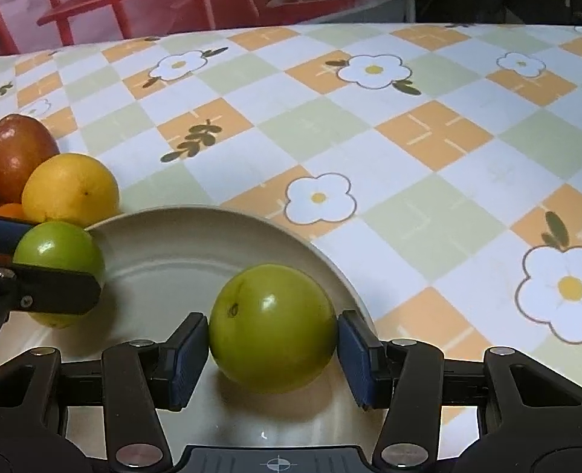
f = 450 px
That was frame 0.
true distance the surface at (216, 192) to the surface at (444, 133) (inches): 6
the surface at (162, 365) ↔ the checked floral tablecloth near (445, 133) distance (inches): 9
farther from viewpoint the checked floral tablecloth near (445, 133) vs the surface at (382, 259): checked floral tablecloth near (445, 133)
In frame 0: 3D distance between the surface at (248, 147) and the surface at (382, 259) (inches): 5
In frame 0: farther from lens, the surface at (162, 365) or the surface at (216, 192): surface at (216, 192)
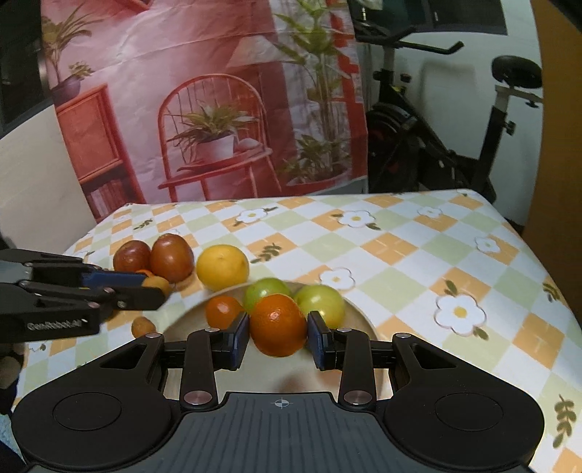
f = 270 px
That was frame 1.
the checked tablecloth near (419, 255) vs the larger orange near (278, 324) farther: checked tablecloth
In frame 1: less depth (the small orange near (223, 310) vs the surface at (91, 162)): small orange near (223, 310)
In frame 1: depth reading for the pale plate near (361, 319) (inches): 8
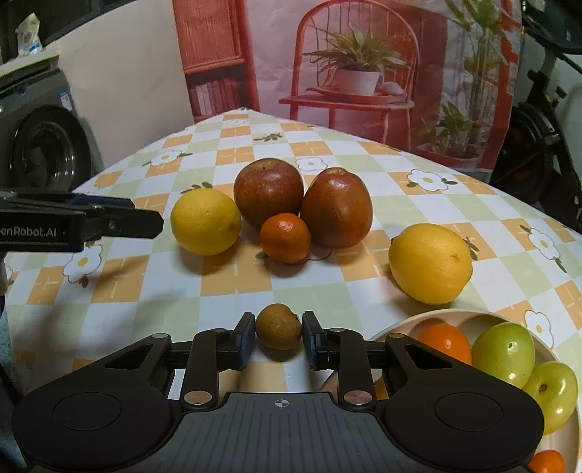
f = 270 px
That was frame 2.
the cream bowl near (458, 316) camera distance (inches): 6
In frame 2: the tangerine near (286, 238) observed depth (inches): 8
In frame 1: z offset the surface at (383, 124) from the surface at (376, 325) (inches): 36
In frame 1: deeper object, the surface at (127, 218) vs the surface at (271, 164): surface at (271, 164)
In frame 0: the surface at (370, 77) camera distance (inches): 13
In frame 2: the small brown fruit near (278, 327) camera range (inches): 5
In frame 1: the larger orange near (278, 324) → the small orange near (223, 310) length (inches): 5
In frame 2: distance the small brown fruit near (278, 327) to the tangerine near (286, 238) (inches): 3
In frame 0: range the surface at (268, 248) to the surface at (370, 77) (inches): 7
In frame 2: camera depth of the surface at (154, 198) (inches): 12
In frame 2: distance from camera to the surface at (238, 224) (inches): 9
